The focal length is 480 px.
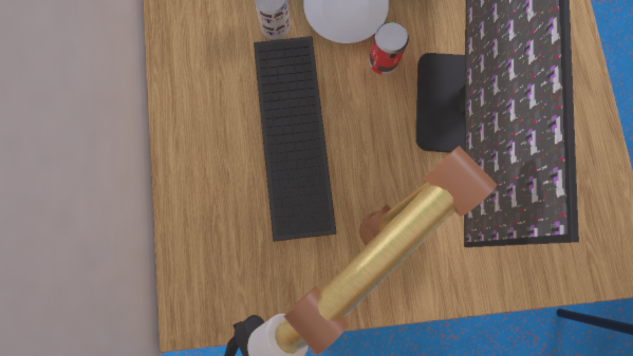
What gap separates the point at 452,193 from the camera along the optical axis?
0.59m

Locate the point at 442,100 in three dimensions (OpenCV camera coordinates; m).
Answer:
(0.269, -0.166, 1.019)

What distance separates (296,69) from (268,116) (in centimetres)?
12.1

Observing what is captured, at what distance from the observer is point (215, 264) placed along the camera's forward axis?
97.0cm

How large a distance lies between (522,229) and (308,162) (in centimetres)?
45.8

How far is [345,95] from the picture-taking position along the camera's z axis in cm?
102.9

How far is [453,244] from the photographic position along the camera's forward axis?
982 millimetres

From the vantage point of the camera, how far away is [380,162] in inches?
39.65

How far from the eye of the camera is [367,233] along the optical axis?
0.95 metres

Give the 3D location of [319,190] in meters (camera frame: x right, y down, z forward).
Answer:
(0.006, 0.025, 0.979)

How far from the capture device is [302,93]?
1012 millimetres

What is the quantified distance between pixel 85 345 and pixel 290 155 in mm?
504

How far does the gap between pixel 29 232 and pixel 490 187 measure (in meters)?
0.55

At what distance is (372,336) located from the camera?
5.268 ft

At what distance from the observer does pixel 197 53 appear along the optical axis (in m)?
1.04

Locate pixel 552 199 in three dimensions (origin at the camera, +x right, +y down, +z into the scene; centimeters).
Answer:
(28.3, 2.5, 57.9)
